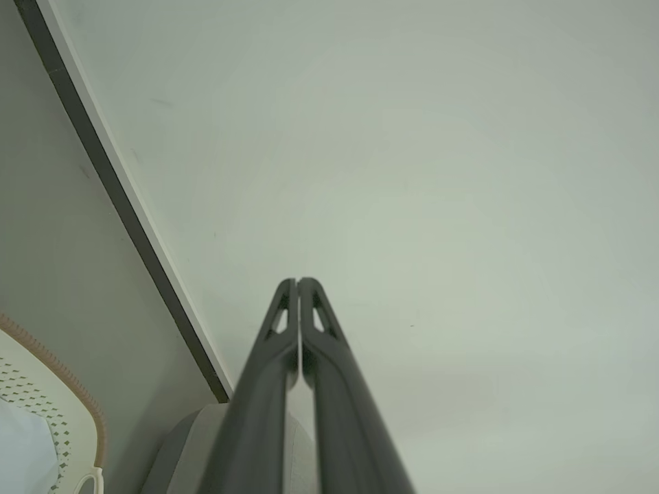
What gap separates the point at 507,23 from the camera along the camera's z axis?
1.829 ft

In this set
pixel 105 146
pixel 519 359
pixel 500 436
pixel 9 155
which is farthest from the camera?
pixel 500 436

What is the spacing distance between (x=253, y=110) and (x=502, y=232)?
1.804 ft

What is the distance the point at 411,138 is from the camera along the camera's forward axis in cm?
63.6

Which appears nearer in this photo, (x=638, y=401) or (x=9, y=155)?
(x=9, y=155)

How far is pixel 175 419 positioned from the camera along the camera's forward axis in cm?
75.9

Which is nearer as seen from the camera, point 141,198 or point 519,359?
point 141,198

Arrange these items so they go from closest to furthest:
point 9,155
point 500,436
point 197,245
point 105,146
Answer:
1. point 9,155
2. point 105,146
3. point 197,245
4. point 500,436

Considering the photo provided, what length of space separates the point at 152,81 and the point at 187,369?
27.31 inches

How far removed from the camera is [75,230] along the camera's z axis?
0.569 metres

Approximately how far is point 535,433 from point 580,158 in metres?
0.830

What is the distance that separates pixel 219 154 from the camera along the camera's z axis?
0.638m

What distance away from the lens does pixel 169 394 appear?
29.55 inches

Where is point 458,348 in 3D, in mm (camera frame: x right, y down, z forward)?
(323, 258, 868)

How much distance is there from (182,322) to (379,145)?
640 mm

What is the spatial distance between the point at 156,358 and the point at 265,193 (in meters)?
0.465

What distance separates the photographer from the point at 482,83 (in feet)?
1.956

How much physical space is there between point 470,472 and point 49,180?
143.7 cm

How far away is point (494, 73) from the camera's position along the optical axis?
590mm

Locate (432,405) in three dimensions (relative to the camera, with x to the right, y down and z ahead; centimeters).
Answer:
(29.5, 45.7, 96.9)

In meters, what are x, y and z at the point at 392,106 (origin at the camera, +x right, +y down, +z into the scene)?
(0.108, -0.246, 0.610)

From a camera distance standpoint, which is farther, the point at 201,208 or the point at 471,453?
the point at 471,453

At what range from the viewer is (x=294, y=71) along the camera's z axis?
1.894ft
